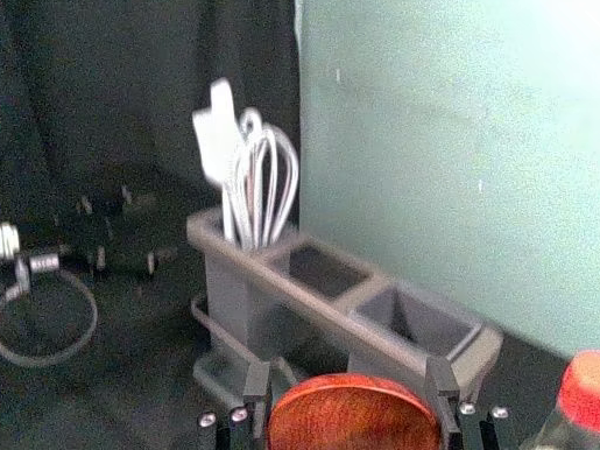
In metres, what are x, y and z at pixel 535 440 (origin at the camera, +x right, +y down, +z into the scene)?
(0.132, 0.121, 0.255)

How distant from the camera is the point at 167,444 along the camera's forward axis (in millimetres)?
374

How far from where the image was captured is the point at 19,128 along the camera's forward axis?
0.746 m

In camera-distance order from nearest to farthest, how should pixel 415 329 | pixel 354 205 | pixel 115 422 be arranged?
pixel 415 329
pixel 115 422
pixel 354 205

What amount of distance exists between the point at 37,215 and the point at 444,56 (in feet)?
2.318

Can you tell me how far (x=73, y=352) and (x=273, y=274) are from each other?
269 mm

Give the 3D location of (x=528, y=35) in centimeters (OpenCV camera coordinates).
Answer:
(33.8, -28.0, 65.2)

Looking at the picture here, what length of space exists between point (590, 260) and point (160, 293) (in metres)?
0.638

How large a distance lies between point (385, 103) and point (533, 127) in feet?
0.876

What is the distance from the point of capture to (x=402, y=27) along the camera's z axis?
77.6 centimetres

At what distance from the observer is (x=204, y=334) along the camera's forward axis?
0.485 m

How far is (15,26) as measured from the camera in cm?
68.7

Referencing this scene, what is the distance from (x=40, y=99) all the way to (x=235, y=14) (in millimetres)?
372

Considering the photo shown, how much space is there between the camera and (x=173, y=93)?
873 millimetres

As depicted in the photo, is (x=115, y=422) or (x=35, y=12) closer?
(x=115, y=422)

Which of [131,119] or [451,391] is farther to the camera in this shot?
[131,119]

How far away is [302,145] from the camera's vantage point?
3.353 feet

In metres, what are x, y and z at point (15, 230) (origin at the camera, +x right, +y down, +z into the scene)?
(-0.247, 0.004, 0.406)

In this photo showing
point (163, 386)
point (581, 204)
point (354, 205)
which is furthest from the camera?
point (354, 205)

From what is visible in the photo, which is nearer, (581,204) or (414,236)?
(581,204)

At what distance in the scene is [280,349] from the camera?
15.51 inches

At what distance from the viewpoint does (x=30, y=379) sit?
426 mm

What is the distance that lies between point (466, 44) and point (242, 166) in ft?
1.838
